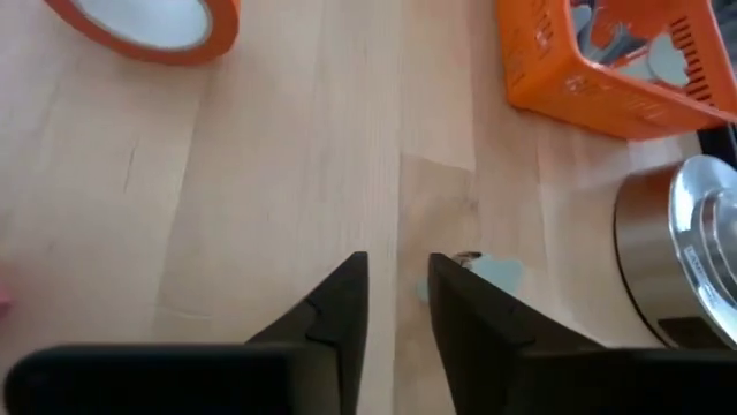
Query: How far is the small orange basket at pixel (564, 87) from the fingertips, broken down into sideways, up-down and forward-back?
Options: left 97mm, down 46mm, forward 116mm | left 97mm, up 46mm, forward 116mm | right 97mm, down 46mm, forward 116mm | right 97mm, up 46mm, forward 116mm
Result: right 97mm, up 46mm, forward 116mm
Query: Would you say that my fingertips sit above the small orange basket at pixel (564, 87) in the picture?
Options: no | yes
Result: no
